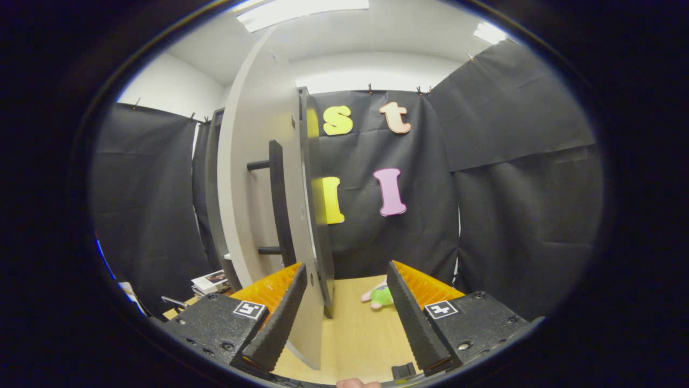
Quick one: the spot at 378,261 or the spot at 346,297, which is farther out from the camera?
The spot at 378,261

I'm trying to tell which is farther from the camera, the spot at 429,298 or the spot at 370,150.
The spot at 370,150

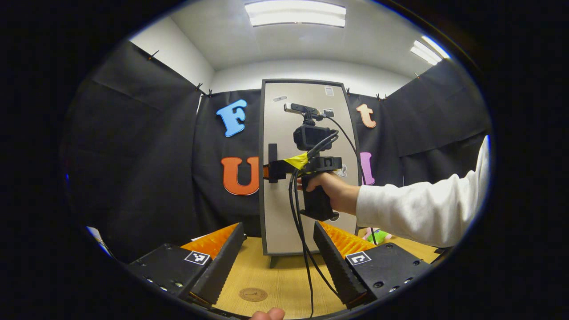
Quick one: the spot at 239,241 or the spot at 262,246, which is farther out from the camera?
The spot at 262,246

I'm trying to tell which is farther from the camera, the spot at 323,173 or the spot at 297,59.
The spot at 297,59

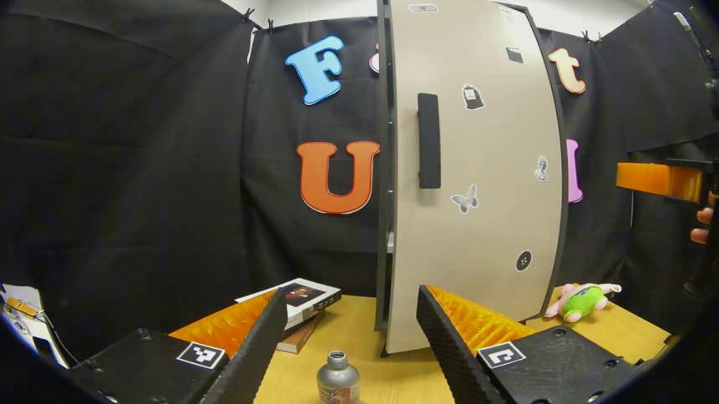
Quick one: the cabinet door at 473,163 or the spot at 189,229, which is farther out from the camera?
The spot at 189,229

I'm trying to tell which is farther from the camera, the spot at 439,270 or the spot at 331,78.
The spot at 331,78

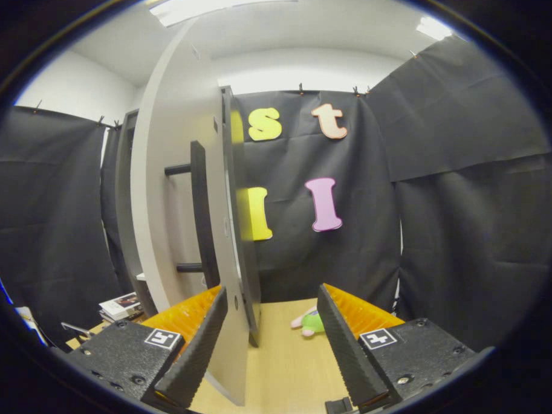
Quick one: the spot at 413,171 or the spot at 326,96, which is farther out from the camera?
The spot at 326,96

